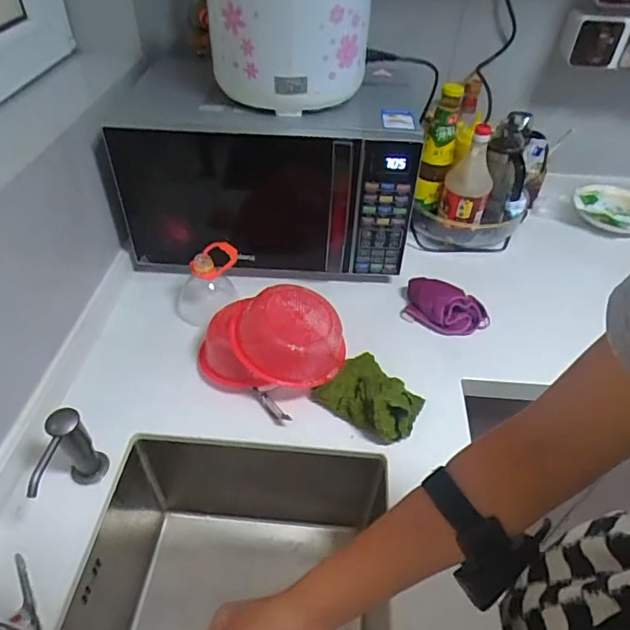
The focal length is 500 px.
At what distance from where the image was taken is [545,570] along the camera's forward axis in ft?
1.855

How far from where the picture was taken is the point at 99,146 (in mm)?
766

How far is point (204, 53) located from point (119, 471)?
0.773 metres

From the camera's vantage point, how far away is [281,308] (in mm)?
706

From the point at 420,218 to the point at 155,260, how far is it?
1.700 feet

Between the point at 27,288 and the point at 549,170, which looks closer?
the point at 27,288

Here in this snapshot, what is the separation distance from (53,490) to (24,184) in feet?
1.401

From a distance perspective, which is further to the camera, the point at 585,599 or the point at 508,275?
the point at 508,275

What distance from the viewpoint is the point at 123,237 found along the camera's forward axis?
0.878 metres

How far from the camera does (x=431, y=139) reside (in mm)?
903

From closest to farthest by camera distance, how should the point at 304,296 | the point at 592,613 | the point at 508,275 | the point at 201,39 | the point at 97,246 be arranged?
the point at 592,613 → the point at 304,296 → the point at 97,246 → the point at 201,39 → the point at 508,275

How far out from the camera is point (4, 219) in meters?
0.723

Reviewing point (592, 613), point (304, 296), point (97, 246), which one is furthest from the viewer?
point (97, 246)

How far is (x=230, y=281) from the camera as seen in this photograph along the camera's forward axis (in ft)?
2.922

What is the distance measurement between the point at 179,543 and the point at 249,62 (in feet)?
2.409

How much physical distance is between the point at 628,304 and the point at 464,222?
28.03 inches

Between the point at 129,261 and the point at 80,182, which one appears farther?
the point at 129,261

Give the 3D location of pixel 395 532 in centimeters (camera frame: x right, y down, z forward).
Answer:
(6.4, 17.2, 39.8)

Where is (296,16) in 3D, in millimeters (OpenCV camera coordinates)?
(-25, -405, 680)

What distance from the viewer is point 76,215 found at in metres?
0.785

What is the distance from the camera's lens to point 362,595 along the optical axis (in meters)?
0.392

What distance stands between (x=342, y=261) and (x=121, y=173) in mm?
394

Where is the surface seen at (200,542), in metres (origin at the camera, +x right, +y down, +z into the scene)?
(-0.182, 0.362, 0.795)
